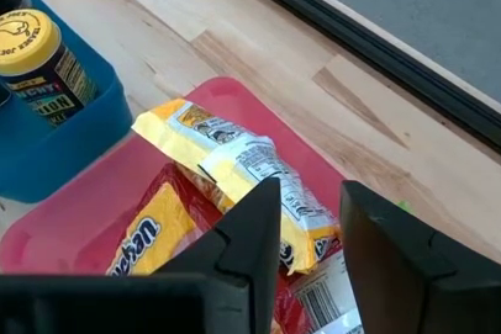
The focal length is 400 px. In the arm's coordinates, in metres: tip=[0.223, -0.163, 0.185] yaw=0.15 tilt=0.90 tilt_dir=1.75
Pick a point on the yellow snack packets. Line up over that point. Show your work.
Yellow snack packets: pixel (237, 170)
Spot straight below the gripper: (303, 265)
Offset right in the picture ≈ -0.032 m
Offset up in the picture ≈ 0.043 m
Picture right, in the arm's axes = (cos(yaw), sin(yaw)) = (cos(0.15), sin(0.15)) = (0.989, 0.149)
Picture up, in the arm's axes = (-sin(yaw), cos(yaw)) = (-0.149, 0.989)
Move = offset right × picture right + offset up × picture up = -0.032 × (0.989, 0.149) + 0.043 × (-0.149, 0.989) = (-0.038, 0.038) m
Target = tip + move = (0.223, -0.163) + (-0.038, 0.038) = (0.185, -0.125) m
Distance to move = √((-0.038)² + 0.038²) = 0.054 m
Already lined up (within 0.02 m)? 0.054 ≥ 0.02, so no
